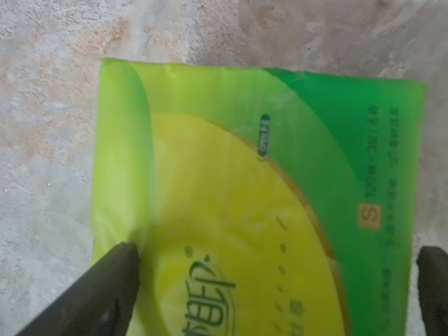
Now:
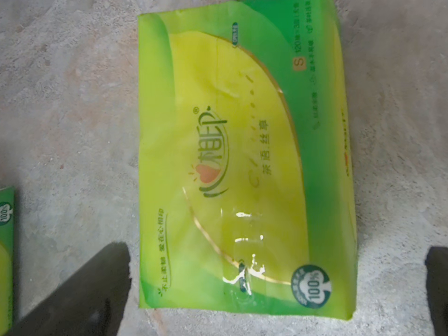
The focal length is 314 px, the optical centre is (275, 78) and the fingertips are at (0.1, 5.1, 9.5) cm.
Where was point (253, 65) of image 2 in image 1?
[291, 200]
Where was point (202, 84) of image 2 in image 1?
[200, 210]
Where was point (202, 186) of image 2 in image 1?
out of view
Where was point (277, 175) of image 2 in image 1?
out of view
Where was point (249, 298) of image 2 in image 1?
out of view
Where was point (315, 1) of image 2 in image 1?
[406, 109]
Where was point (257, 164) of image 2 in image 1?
out of view
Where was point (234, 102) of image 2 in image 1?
[251, 257]
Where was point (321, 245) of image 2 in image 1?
out of view
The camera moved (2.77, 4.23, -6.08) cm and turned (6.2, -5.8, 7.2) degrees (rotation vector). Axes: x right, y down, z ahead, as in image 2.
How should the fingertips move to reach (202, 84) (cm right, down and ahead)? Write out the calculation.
Match in image 1: (200, 210)
Lens distortion: small
Without the rotation = (200, 210) rotated by (-6.2, 5.8, -7.2) degrees = (250, 256)
Shift in y = 256 - 84 = 172 px
Pixels from centre = 256 - 78 = 178 px
Depth = (focal length * move down - pixels from centre * move ahead) / shift = (314 * 4.23 - 178 * (-6.08)) / 172 = (1328.22 - (-1082.24)) / 172 = 2410.46 / 172 = 14.0 cm
Right of the camera = (x - centre x) * depth / focal length = (202 - 275) * 14.0 / 314 = -3.3 cm
Down from the camera = (y - centre y) * depth / focal length = (84 - 78) * 14.0 / 314 = 0.3 cm
Offset = (right, down, depth) - fingertips = (-3.3, 0.3, 14.0) - (0.1, 5.1, 9.5) = (-3.4, -4.8, 4.5) cm
Between the fingers? no
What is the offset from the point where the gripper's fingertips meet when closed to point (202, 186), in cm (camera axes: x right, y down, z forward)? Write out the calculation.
Match in image 1: out of view, so can't triangulate
Estimated depth: about 14.0 cm
Right of the camera: about -3.2 cm
Down from the camera: about 4.5 cm
Offset = (right, down, depth) - fingertips = (-3.2, 4.5, 14.0) - (0.1, 5.1, 9.5) = (-3.3, -0.6, 4.5) cm
Between the fingers? no
